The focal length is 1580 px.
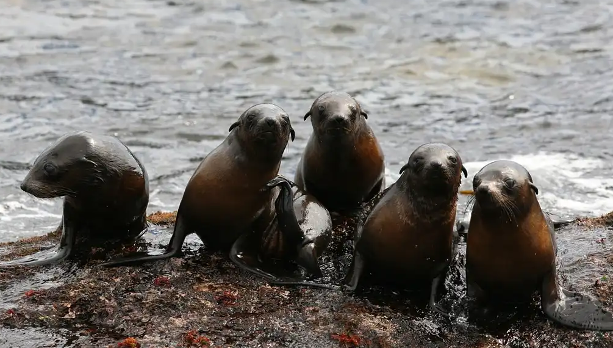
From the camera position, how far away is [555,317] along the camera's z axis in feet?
34.3

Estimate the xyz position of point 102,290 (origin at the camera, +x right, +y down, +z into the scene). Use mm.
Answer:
(-1427, 811, 11041)

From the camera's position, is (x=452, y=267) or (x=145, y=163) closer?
(x=452, y=267)

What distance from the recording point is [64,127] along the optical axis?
26.6 metres

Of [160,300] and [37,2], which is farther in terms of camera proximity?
[37,2]

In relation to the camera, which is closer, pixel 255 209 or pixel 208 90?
pixel 255 209

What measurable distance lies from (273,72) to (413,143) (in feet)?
28.5

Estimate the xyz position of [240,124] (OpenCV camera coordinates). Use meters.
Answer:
(-0.51, -0.39, 12.30)

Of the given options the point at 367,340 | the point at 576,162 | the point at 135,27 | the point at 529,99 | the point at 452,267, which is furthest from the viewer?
the point at 135,27

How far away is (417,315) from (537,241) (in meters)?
0.96

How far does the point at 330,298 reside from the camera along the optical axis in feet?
36.4

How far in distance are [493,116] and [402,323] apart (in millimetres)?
19437

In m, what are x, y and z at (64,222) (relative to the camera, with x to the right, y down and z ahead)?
(-1.95, 0.39, 12.71)

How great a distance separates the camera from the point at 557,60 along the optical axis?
36.1 meters

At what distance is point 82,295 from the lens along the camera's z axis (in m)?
10.9

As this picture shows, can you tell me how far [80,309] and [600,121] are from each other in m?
18.7

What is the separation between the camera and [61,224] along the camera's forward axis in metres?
14.3

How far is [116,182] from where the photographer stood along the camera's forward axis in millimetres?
12603

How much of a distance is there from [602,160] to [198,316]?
14.1m

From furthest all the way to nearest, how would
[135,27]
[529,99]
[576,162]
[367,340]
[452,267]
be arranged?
[135,27] → [529,99] → [576,162] → [452,267] → [367,340]

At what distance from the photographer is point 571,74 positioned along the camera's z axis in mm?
33931

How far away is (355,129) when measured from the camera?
45.8 ft

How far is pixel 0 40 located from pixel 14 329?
2681 cm
